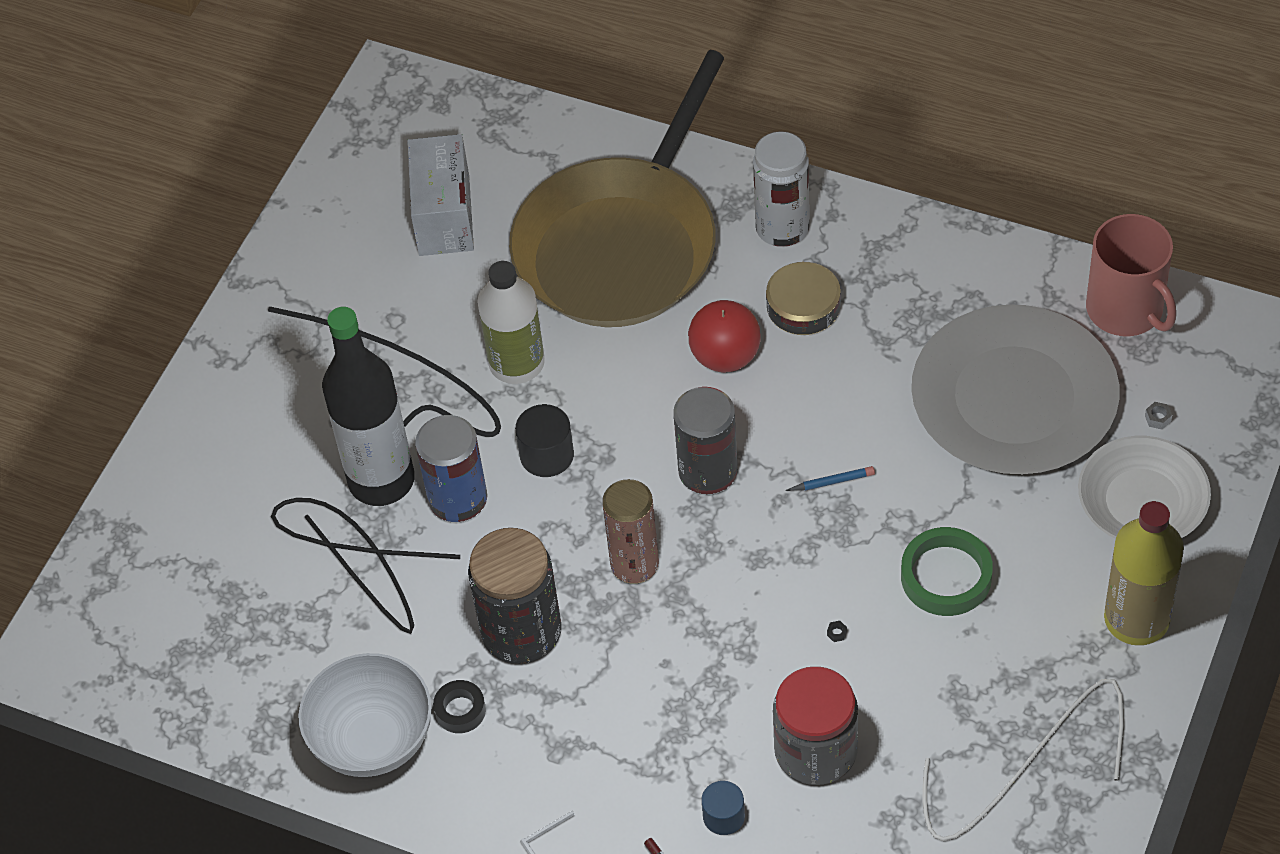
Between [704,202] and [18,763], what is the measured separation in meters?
1.078

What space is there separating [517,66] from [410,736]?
160.3 centimetres

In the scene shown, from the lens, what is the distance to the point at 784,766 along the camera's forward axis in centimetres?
290.9

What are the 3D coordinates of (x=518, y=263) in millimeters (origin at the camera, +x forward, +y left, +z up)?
(3272, 141, 189)

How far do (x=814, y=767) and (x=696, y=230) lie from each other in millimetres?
729

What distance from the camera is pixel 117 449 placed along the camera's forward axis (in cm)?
320.4

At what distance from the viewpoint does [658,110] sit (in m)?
4.242

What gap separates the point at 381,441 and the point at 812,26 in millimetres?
1522

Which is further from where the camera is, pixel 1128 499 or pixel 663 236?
pixel 663 236

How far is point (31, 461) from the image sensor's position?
3.949m

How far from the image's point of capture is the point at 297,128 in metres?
4.263

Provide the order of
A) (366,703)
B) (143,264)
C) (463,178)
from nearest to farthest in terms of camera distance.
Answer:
(366,703) < (463,178) < (143,264)

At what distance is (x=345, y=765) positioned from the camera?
2.946m

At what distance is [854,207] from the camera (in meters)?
3.337

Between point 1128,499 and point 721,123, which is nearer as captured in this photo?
point 1128,499

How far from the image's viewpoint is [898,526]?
3086 millimetres

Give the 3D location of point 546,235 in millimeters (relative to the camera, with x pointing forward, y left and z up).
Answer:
(3335, 110, 226)

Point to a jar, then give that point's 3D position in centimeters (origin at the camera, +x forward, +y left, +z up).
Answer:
(781, 189), at (321.5, -16.1, 27.0)
